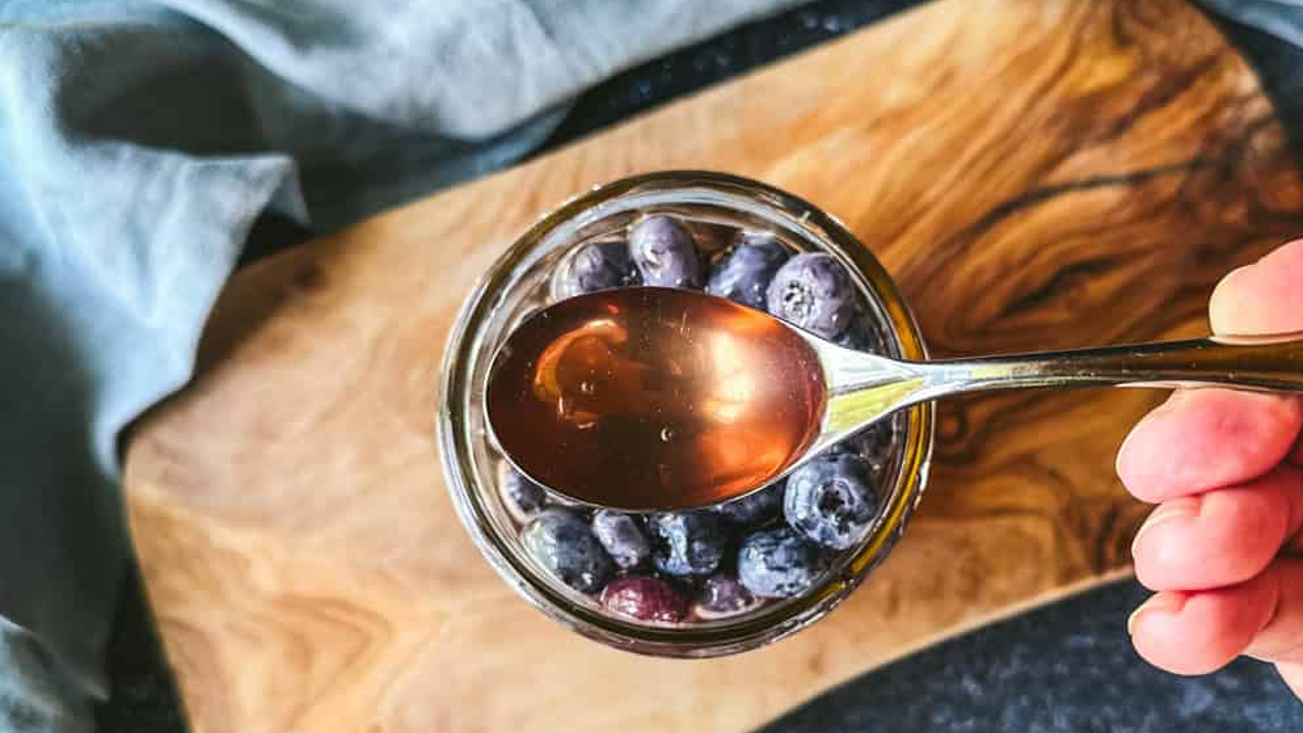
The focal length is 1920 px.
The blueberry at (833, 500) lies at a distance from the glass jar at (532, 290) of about 6.5 cm.
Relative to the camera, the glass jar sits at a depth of 32.9 cm.
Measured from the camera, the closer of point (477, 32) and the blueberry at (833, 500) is the blueberry at (833, 500).
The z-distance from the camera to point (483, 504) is 31.8 cm.
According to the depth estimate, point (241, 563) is 34.3 cm from the camera.
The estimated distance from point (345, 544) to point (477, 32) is 9.8 cm.
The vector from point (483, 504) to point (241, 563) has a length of 5.5 cm.
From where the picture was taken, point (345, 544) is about 34.3 cm away.
